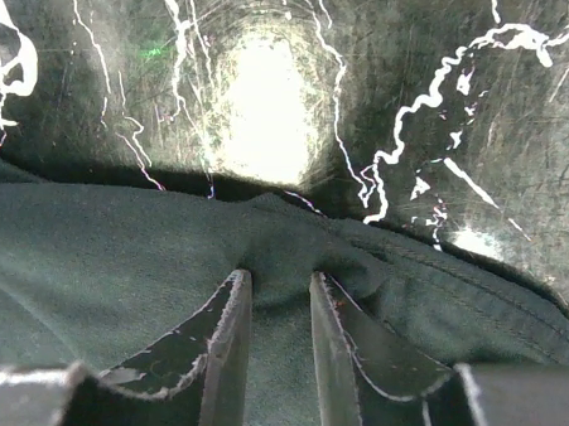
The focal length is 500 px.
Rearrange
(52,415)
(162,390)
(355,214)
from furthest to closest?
1. (355,214)
2. (162,390)
3. (52,415)

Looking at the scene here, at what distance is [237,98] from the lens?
0.137 metres

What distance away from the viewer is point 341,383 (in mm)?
82

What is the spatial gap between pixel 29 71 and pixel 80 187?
0.039 meters

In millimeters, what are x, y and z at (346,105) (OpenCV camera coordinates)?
(16, -28, 129)

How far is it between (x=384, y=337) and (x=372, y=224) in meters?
0.055

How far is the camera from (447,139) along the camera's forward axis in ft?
0.412

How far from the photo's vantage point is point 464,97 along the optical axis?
11.9 cm

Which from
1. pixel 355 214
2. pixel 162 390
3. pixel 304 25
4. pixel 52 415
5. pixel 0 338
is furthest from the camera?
pixel 0 338

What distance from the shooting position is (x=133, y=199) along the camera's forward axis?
15.6 centimetres

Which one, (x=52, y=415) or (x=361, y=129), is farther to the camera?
(x=361, y=129)

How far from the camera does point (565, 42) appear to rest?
0.354 feet

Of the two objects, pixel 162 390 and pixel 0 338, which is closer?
pixel 162 390

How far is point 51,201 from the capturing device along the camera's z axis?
0.532ft

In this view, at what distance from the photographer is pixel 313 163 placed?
0.140 m

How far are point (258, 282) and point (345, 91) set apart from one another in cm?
6.2

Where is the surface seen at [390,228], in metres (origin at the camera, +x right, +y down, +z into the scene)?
(0.031, 0.005, 0.142)

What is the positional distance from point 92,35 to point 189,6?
3.3 centimetres

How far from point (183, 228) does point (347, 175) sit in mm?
52

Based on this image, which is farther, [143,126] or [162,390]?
[143,126]

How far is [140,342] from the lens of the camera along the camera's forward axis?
171mm

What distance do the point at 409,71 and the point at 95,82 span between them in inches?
3.60

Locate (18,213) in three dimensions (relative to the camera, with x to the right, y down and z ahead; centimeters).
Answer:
(-8.8, 0.0, 16.3)
